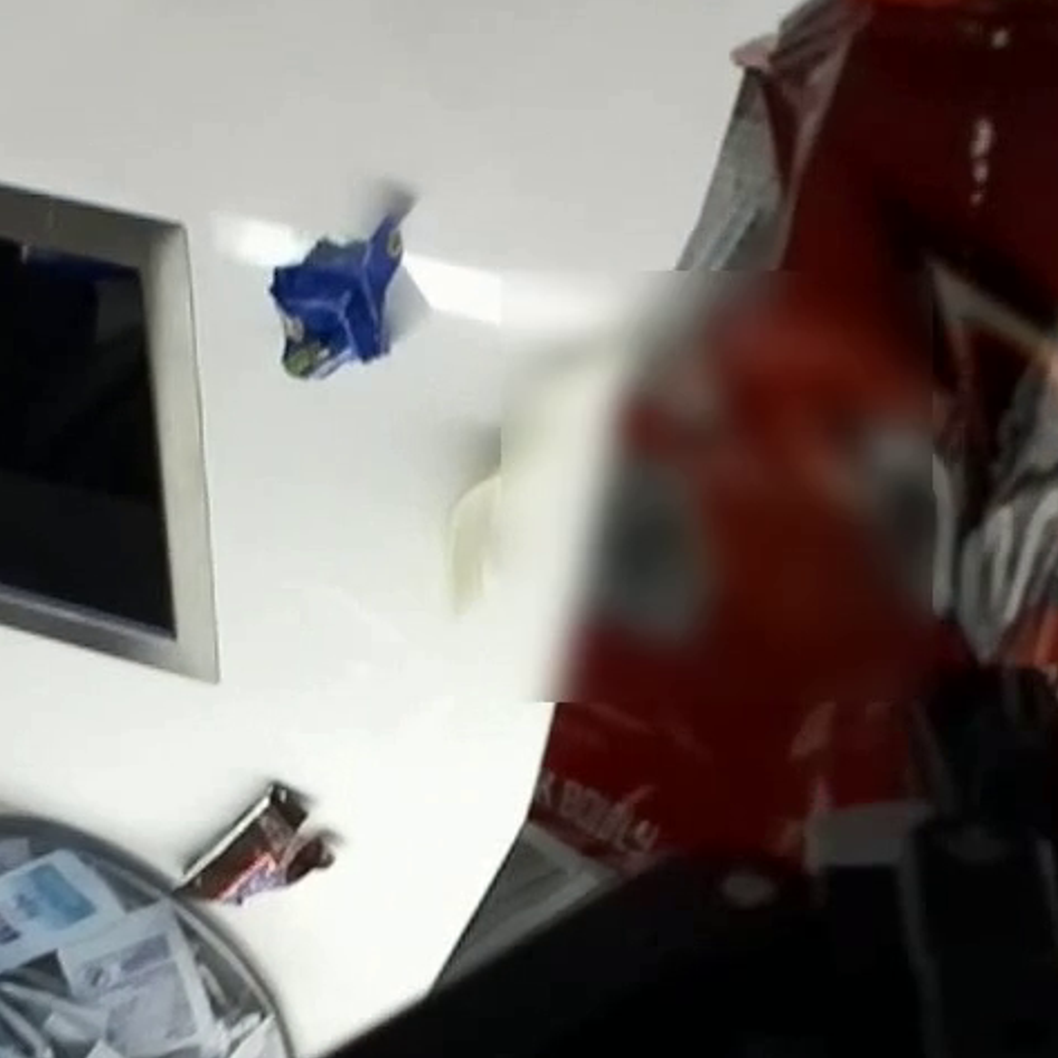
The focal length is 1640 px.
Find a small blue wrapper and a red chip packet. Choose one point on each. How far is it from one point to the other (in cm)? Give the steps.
Small blue wrapper: at (325, 289), depth ≈ 51.6 cm
Red chip packet: at (940, 423), depth ≈ 15.7 cm
Gap across the image ≈ 15.8 cm
Depth gap = 51.6 − 15.7 = 35.9 cm
Total distance = √(gap across the image² + depth gap²) = √(15.8² + 35.9²) = 39.2 cm
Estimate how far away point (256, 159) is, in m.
0.51
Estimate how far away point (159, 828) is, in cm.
69.6
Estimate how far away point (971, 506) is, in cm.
15.7
